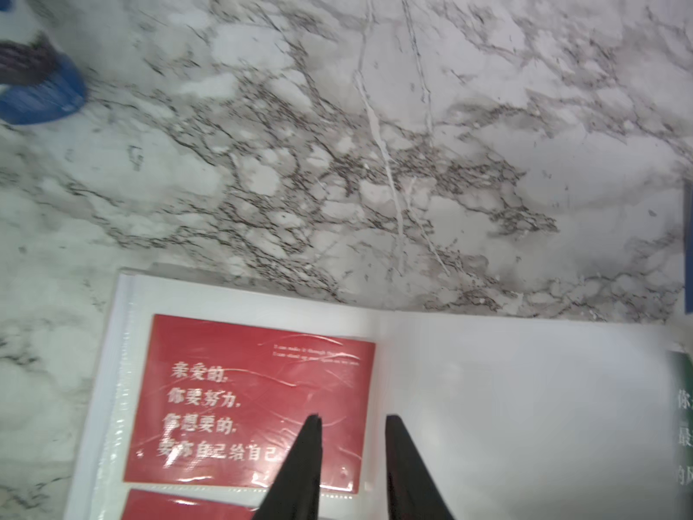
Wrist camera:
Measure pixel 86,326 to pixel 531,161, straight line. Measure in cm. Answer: 34.6 centimeters.
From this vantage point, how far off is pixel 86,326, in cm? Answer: 17.7 centimeters.
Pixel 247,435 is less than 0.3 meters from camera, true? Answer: Yep.
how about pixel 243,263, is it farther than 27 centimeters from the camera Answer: Nope.
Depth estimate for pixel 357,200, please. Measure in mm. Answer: 218 millimeters.
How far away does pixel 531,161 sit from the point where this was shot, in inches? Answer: 9.9 inches.
